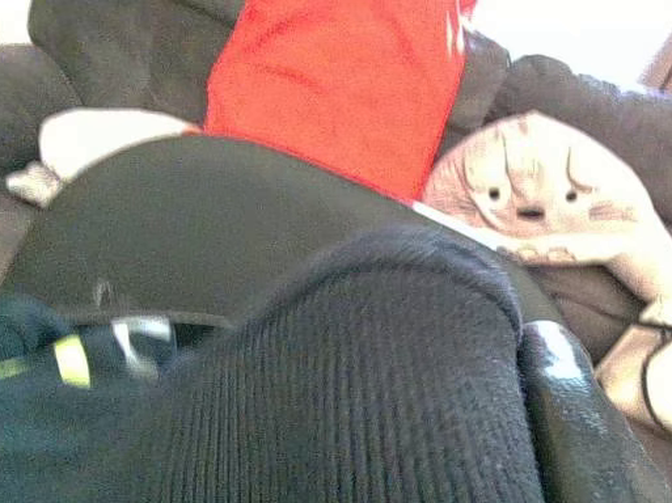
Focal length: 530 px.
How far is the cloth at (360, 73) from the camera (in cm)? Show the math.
Real span ≈ 37.9 cm
Edge pixels: (234, 30), (451, 104)
Span in pixels = sqrt((451 - 234)^2 + (104 - 30)^2) = 229 px
Depth = focal length * real span / span in pixels = 530 * 37.9 / 229 = 87.7 cm
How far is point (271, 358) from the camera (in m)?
0.068
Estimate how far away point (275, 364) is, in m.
0.068
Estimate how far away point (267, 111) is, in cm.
79.9
